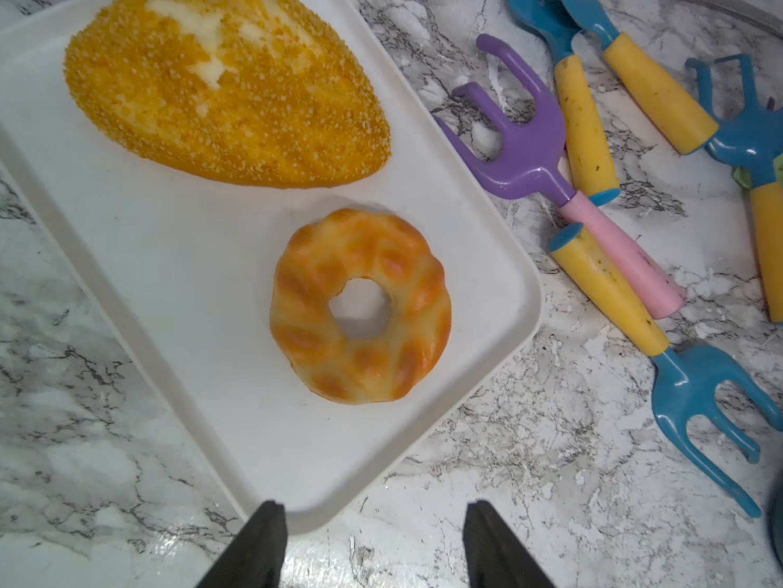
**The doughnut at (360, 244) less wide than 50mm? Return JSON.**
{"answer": false}

